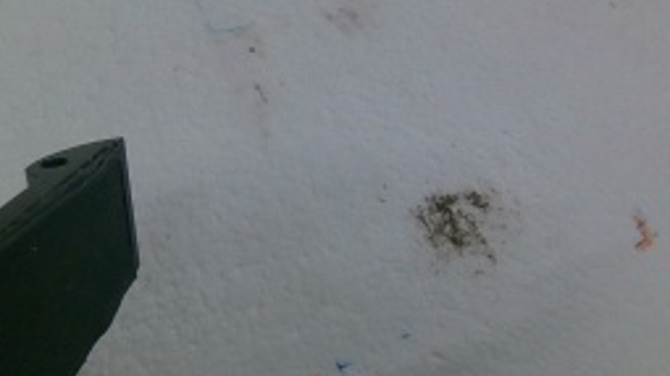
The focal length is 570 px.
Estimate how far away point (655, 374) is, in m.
0.14
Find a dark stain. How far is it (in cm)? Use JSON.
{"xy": [453, 214], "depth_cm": 15.2}
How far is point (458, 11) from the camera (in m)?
0.20
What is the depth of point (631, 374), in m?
0.14
